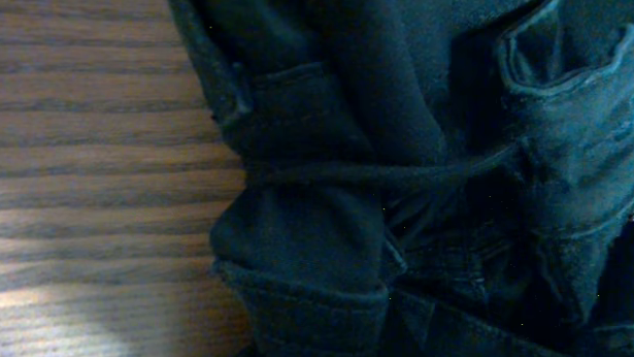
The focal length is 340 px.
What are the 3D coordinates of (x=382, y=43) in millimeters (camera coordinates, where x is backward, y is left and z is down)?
(-62, -12, -25)

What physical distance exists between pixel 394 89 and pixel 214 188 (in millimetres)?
69

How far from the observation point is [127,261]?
0.350ft

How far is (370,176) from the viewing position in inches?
2.69

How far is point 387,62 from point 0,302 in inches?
5.02

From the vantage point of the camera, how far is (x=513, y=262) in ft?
0.28

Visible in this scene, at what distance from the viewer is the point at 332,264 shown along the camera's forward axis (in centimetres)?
6.4

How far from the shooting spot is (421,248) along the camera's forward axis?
89 mm

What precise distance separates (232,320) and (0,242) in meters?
0.07

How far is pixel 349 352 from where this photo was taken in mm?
65

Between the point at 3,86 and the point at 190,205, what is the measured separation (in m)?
0.06

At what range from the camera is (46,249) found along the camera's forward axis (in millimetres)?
101

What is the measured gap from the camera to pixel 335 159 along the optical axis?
71 millimetres

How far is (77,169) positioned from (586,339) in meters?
0.15

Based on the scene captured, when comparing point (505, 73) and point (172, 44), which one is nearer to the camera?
point (505, 73)

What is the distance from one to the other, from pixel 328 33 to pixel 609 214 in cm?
7.6

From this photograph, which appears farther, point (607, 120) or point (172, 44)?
point (172, 44)

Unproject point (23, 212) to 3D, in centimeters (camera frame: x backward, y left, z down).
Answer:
(-9.9, 8.7, 1.0)

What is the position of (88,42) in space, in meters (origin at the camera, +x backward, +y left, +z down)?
(-0.099, 0.068, -0.040)

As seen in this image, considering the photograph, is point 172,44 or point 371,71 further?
point 172,44

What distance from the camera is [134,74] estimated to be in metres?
0.10
